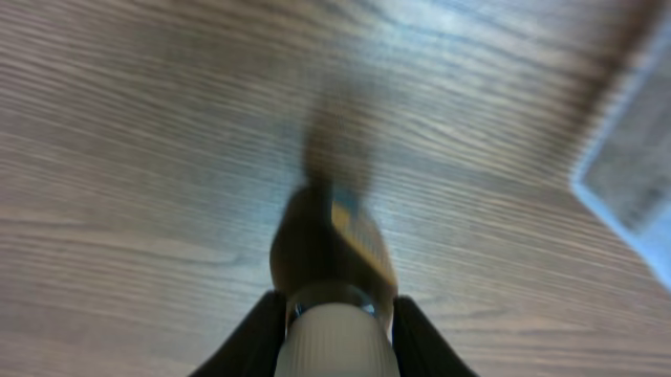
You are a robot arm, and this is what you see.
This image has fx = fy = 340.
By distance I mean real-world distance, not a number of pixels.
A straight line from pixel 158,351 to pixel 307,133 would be 21.3cm long.
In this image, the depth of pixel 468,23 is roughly 15.0cm.
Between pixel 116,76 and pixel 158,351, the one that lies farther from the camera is pixel 158,351.
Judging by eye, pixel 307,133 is 17.5cm from the camera.
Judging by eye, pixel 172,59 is 15.9cm from the camera.
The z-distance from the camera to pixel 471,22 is 15.0cm.
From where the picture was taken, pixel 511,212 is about 19.5cm away.
